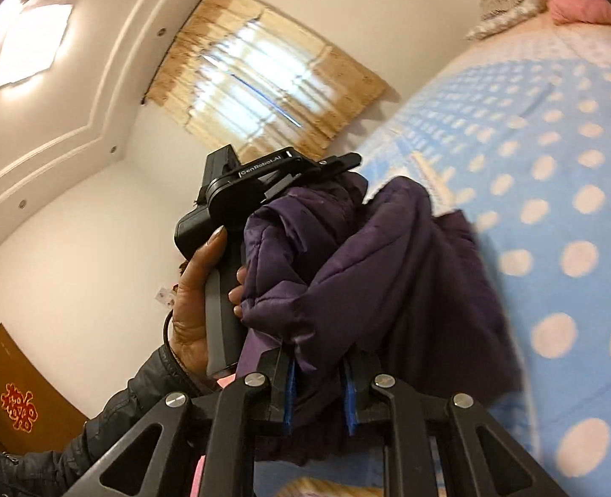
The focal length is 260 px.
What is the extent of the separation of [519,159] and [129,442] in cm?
38.8

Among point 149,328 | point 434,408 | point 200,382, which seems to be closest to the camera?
point 434,408

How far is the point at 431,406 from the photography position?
0.195 feet

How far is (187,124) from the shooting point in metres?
2.159

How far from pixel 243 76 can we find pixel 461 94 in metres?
1.926

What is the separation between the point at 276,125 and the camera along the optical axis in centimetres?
203.2

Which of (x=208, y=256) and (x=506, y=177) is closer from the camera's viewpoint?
(x=208, y=256)

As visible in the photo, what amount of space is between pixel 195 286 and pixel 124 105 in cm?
283.9

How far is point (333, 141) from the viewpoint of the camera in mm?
2049

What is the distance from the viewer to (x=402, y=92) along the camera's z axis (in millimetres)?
1684

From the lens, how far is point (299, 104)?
74.88 inches

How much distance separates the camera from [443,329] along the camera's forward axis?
0.364 ft

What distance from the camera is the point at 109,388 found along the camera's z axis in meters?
1.284

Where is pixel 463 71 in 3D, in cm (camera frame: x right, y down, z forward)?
(60.2, -70.4, 70.5)

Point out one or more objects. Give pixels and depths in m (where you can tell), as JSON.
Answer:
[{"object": "jacket", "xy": [378, 276], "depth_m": 0.100}, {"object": "dotted cover", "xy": [568, 182]}]

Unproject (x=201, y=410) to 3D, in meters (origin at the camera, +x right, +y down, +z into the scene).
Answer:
(-0.030, 0.045, 0.059)

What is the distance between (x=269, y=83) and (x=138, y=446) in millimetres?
2316

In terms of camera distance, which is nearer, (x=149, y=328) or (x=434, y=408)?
(x=434, y=408)
